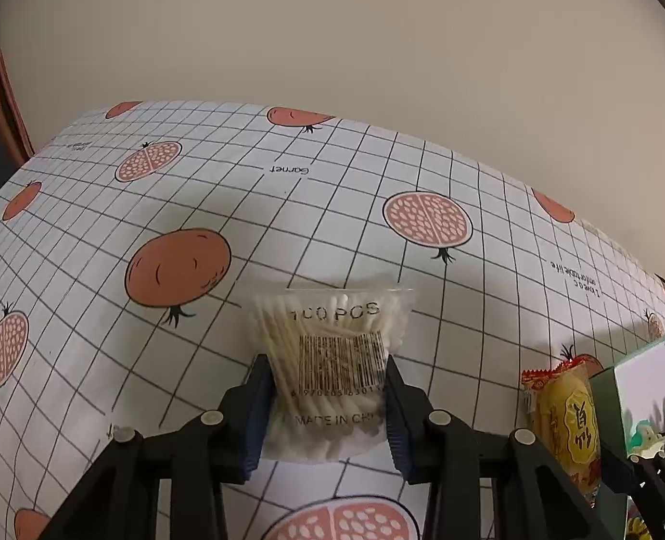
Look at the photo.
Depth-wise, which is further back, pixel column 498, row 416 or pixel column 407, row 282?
pixel column 407, row 282
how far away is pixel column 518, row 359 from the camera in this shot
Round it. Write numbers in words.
fifteen centimetres
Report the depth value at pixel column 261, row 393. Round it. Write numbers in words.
nine centimetres
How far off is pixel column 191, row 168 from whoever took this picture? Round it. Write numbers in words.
twenty-two centimetres
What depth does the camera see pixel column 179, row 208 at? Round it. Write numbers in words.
nineteen centimetres
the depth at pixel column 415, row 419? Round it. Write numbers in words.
eight centimetres
